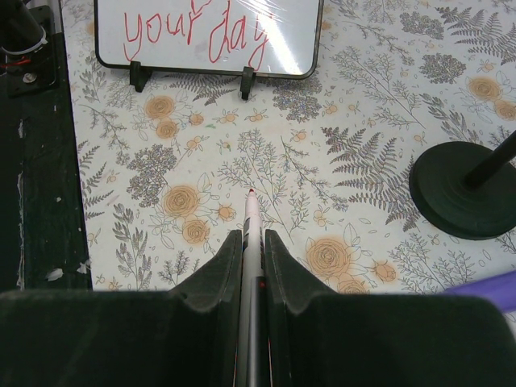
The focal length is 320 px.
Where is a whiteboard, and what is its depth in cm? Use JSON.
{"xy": [221, 36], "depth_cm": 40.0}
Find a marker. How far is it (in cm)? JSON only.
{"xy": [253, 372], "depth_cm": 8.3}
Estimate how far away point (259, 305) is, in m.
0.10
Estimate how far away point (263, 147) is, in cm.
38.2
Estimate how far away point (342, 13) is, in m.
0.49
